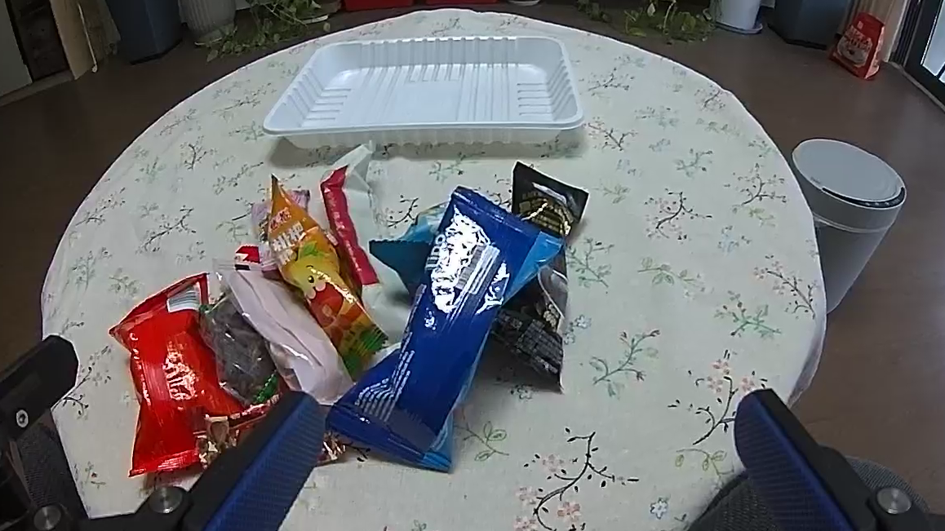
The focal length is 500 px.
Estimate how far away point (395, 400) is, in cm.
18.8
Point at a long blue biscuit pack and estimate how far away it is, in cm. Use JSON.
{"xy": [486, 254], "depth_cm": 21.4}
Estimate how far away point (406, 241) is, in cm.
22.0
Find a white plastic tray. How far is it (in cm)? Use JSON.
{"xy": [486, 88], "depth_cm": 46.2}
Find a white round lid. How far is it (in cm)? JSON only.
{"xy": [840, 169], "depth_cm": 66.5}
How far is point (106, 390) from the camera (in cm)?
22.5
